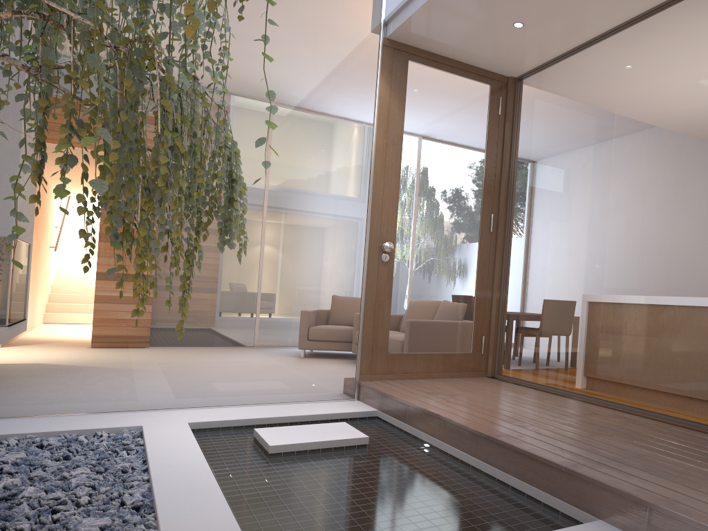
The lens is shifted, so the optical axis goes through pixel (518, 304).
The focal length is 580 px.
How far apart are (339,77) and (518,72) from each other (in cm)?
143

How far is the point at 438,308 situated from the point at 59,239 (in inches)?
92.5

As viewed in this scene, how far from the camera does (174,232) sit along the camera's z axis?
1.40 metres

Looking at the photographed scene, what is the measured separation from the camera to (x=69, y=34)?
4.25 ft

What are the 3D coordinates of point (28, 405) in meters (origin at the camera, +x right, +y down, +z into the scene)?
(-2.63, 0.54, 3.13)

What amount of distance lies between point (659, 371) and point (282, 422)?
226 cm

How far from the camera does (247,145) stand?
3689 mm

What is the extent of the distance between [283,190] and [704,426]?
301 cm

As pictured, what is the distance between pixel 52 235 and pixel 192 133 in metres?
2.11

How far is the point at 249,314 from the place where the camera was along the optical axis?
3.74 meters

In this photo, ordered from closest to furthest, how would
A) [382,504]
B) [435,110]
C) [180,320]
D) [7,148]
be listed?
[180,320] < [382,504] < [7,148] < [435,110]

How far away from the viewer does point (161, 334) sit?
347 centimetres

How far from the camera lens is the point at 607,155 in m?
3.82

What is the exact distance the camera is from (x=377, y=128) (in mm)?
4151

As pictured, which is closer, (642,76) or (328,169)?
(642,76)

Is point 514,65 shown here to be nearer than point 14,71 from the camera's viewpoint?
No

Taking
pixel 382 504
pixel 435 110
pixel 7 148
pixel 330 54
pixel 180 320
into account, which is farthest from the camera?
pixel 435 110

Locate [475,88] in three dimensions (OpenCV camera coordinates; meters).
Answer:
(-0.37, -1.71, 4.60)

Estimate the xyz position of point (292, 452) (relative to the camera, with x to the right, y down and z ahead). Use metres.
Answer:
(-1.11, 0.73, 2.89)

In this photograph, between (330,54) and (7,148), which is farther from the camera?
(330,54)

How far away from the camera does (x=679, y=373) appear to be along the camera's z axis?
10.6 feet

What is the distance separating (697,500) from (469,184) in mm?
3295

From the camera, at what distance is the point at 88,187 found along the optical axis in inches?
128
